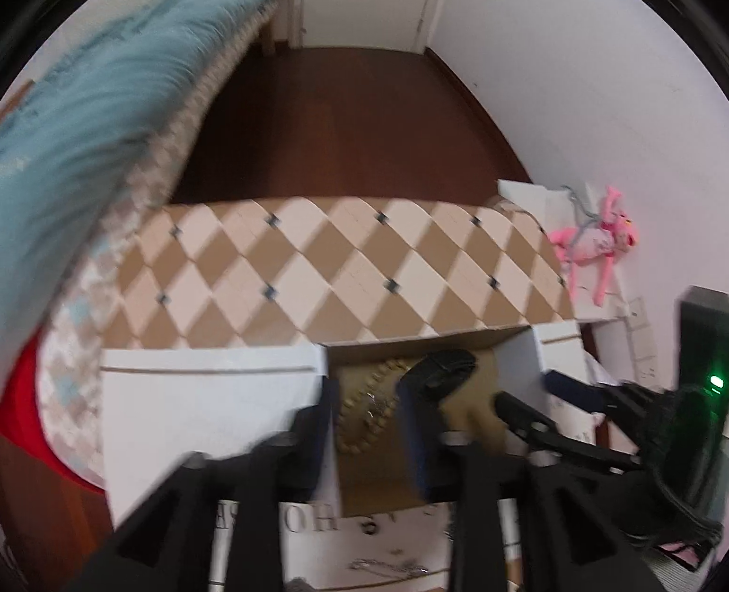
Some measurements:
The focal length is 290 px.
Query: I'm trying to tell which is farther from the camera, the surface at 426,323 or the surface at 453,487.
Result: Seen from the camera, of the surface at 426,323 and the surface at 453,487 the further one is the surface at 426,323.
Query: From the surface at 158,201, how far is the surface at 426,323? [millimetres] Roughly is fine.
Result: A string stretched from the surface at 158,201 to the surface at 426,323 would measure 403 mm.
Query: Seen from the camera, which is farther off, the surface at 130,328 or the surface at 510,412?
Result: Of the surface at 130,328 and the surface at 510,412, the camera is farther from the surface at 130,328.
